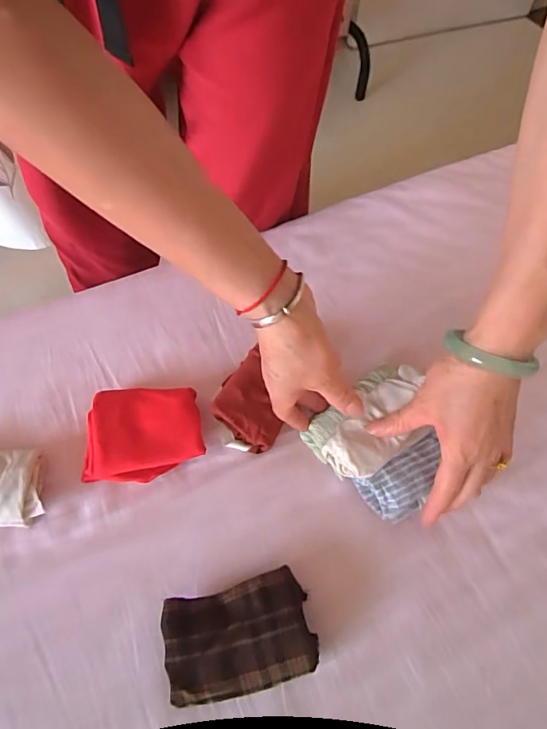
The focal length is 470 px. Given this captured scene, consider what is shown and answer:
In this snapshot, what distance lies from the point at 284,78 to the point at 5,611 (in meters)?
0.522

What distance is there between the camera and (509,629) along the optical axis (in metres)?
0.368

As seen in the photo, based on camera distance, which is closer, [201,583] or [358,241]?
[201,583]

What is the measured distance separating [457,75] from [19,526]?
2.229 metres

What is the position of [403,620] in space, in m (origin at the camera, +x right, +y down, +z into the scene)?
(0.102, 0.201, 0.365)

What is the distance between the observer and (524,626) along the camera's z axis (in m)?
0.369

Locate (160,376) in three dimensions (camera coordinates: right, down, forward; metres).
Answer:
(-0.111, 0.011, 0.461)

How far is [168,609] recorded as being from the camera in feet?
1.126

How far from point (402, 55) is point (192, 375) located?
2.032m

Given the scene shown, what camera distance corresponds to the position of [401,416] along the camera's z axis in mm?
376

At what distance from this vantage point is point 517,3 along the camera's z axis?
1.810 metres

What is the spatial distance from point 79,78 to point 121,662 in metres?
0.383

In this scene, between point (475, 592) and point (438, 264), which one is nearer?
point (475, 592)

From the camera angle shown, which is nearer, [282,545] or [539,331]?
[539,331]

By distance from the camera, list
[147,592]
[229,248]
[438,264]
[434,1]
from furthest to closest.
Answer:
[434,1], [438,264], [147,592], [229,248]

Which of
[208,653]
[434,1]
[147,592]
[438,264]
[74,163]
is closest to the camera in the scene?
[74,163]

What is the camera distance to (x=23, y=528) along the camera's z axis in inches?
15.34

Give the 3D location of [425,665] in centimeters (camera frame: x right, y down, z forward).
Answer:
(11.4, 22.6, 35.1)

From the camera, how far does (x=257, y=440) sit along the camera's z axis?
0.415m

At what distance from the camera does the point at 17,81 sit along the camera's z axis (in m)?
0.226

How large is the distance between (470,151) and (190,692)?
85.18 inches

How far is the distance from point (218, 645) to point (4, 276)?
1.045 m

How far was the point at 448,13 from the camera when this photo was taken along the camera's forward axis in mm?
1862
